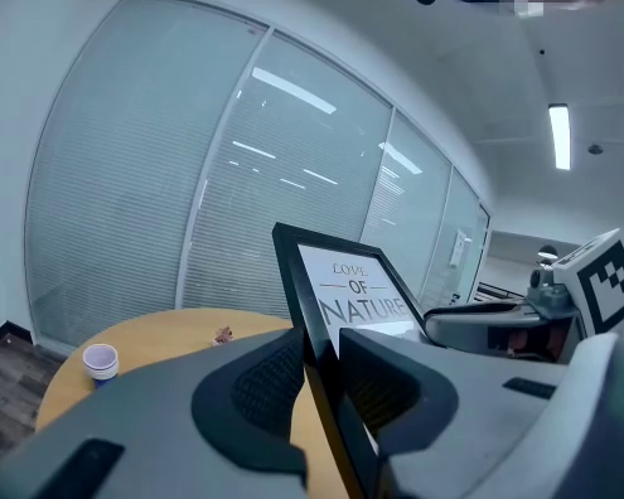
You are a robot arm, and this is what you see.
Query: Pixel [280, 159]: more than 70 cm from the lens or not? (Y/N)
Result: Y.
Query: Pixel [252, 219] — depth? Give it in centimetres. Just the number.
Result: 105
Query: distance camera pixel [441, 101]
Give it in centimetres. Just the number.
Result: 154
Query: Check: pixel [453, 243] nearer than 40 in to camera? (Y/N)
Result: N.
